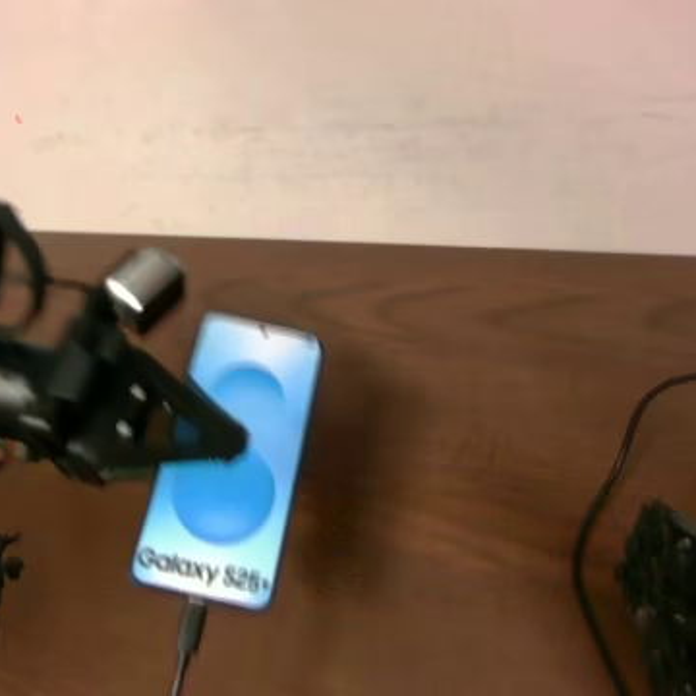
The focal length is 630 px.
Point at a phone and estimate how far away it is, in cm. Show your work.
Location: (209, 550)
Opposite edges: (198, 597), (262, 324)
Size in pixels = √((262 - 198)² + (597 - 324)²) = 280 px
Actual size ≈ 15.3 cm
Depth = focal length × actual size / size in pixels = 630 × 15.3 / 280 = 34.4 cm
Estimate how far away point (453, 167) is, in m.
0.603
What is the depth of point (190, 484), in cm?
32.9
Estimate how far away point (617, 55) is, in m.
0.486
